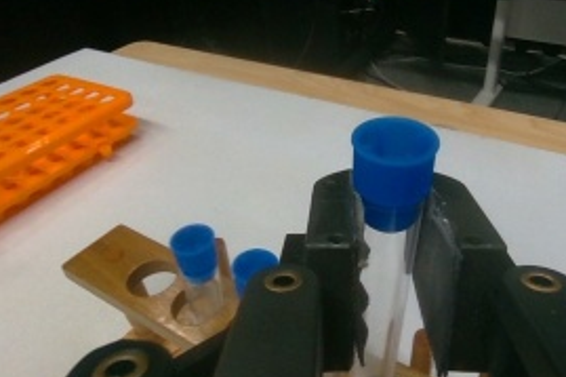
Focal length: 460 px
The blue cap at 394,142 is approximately 1.2 centimeters in width.
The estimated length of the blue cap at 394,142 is 1.9 centimeters.
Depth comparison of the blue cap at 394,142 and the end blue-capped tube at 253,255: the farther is the end blue-capped tube.
